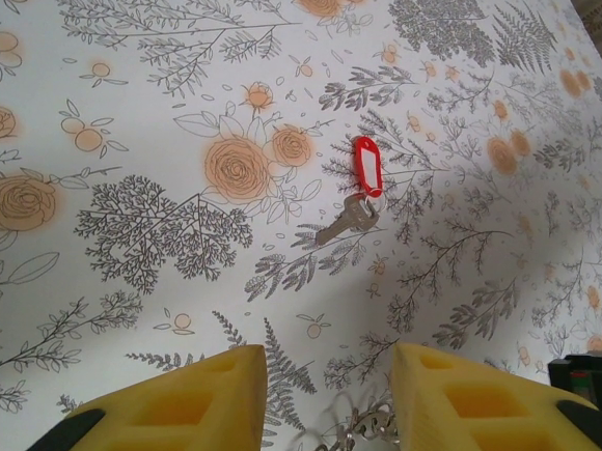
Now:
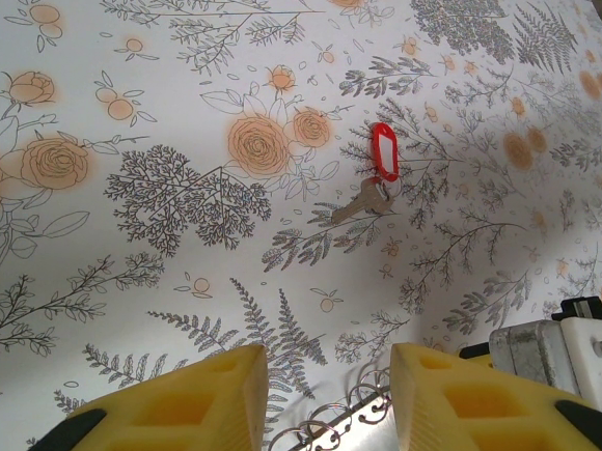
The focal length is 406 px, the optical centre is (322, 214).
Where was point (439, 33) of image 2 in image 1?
[419, 39]
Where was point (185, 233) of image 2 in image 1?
[163, 268]
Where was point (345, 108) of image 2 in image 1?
[325, 123]
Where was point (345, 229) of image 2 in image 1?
[329, 250]
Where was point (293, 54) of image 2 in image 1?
[269, 69]
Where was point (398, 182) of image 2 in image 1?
[382, 197]
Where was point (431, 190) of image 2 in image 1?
[416, 202]
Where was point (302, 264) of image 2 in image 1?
[287, 290]
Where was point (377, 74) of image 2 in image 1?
[357, 85]
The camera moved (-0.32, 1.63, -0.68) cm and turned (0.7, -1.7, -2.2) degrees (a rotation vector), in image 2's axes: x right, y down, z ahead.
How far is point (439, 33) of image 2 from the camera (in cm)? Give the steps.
In image 1: (419, 39)
Lens distortion: small
Corrected for the turn = (419, 39) rotated by (-0.7, 1.7, 2.2) degrees = (438, 48)
Parallax in y = 48 - 33 = 15 px
Pixels from centre = 48 - 214 = -166 px
Depth = (focal length * move down - pixels from centre * move ahead) / parallax = (406 * 1.63 - (-166) * (-0.68)) / 15 = (661.78 - 112.88) / 15 = 548.9 / 15 = 36.6 cm
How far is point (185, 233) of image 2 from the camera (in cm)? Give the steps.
In image 1: (163, 268)
Lens distortion: small
Corrected for the turn = (163, 268) rotated by (-0.7, 1.7, 2.2) degrees = (174, 267)
Parallax in y = 267 - 233 = 34 px
Pixels from centre = 267 - 214 = 53 px
Depth = (focal length * move down - pixels from centre * move ahead) / parallax = (406 * 1.63 - 53 * (-0.68)) / 34 = (661.78 - (-36.04)) / 34 = 697.82 / 34 = 20.5 cm
